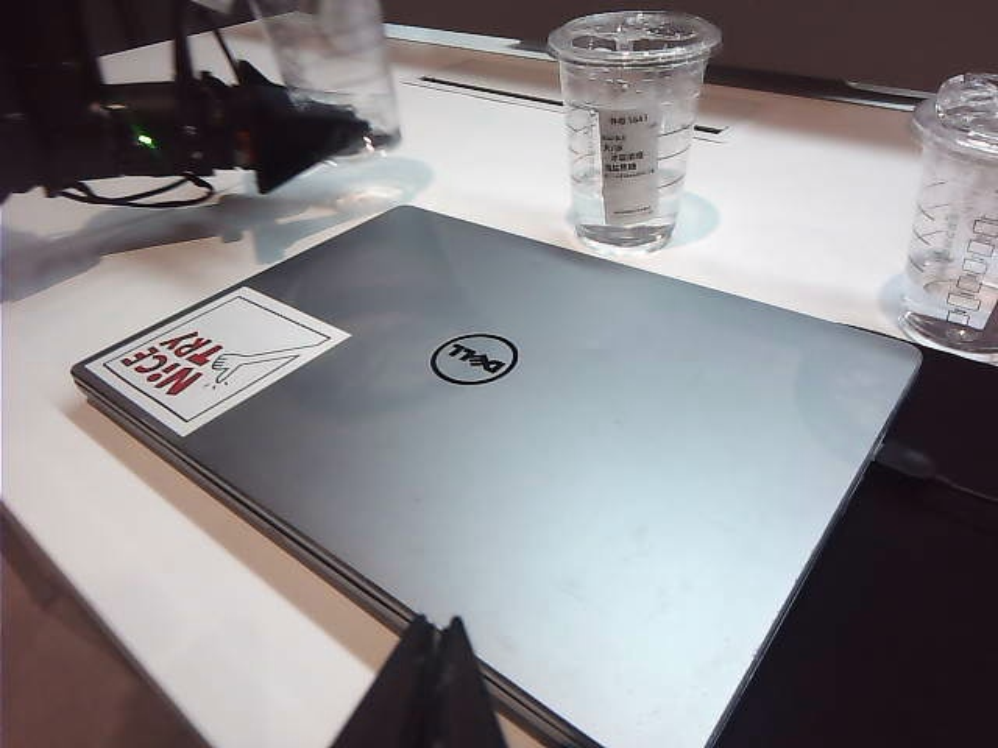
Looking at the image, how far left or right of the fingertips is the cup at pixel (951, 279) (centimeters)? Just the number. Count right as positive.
20.5

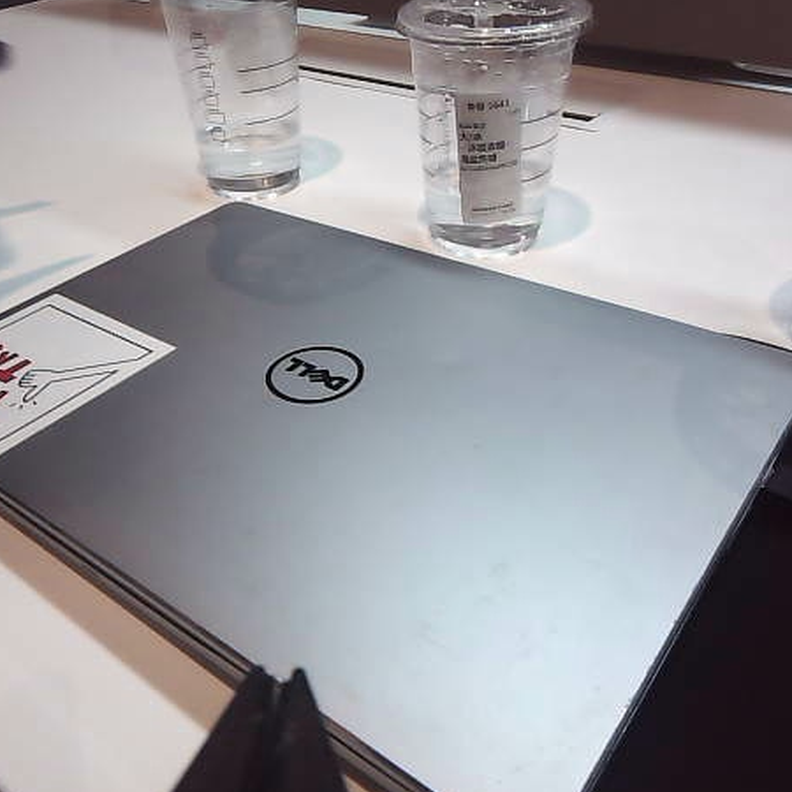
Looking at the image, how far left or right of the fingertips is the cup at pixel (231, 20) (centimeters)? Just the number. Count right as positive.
-7.1

